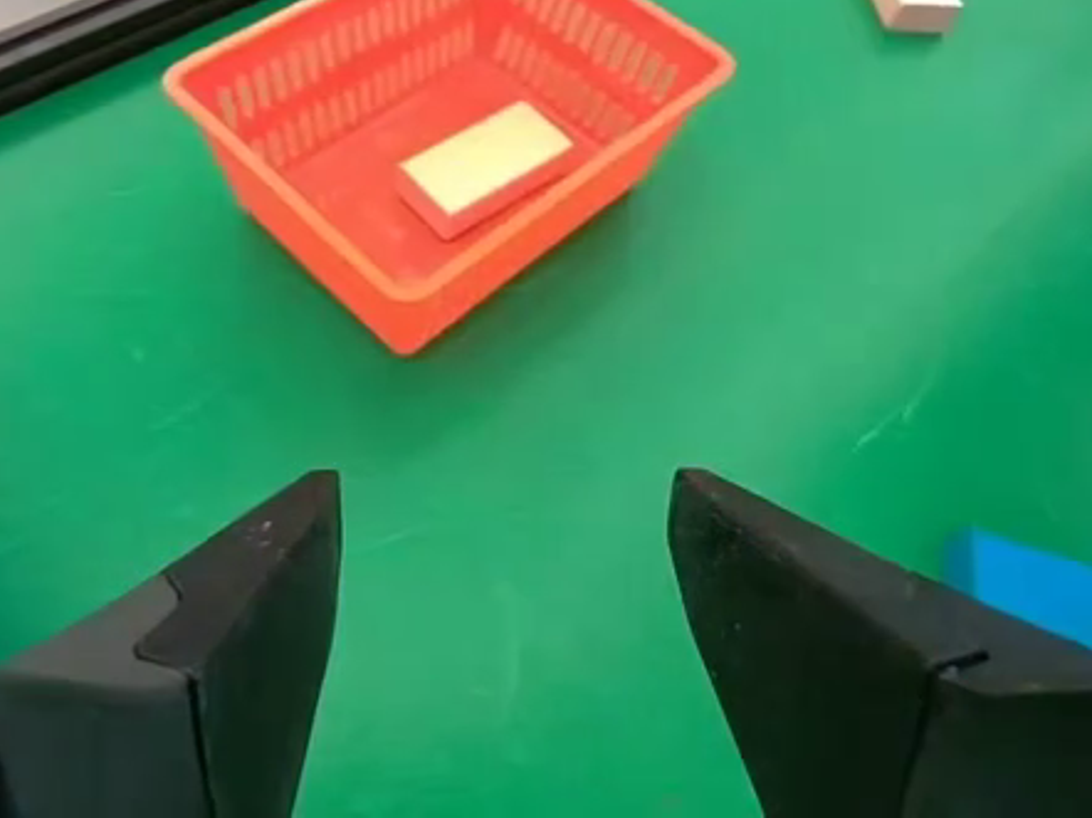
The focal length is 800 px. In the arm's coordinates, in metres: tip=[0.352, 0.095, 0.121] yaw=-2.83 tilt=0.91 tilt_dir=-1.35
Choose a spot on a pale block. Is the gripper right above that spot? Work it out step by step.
Pale block: pixel (483, 164)
Where the gripper would land: (418, 693)
Gap right in the image ≈ 0.018 m
Gap up in the image ≈ 0.174 m
Image right, in the arm's axes = (cos(yaw), sin(yaw)) = (cos(-2.83), sin(-2.83)) = (-0.952, -0.307)
Image up, in the arm's axes = (-sin(yaw), cos(yaw)) = (0.307, -0.952)
Move = gap right × image right + gap up × image up = 0.018 × (-0.952, -0.307) + 0.174 × (0.307, -0.952) = (0.036, -0.171) m
Target = tip + move = (0.352, 0.095) + (0.036, -0.171) = (0.388, -0.076) m
Distance to move = √(0.036² + (-0.171)²) = 0.175 m
Lined up (within 0.02 m)? 0.175 ≥ 0.02, so no
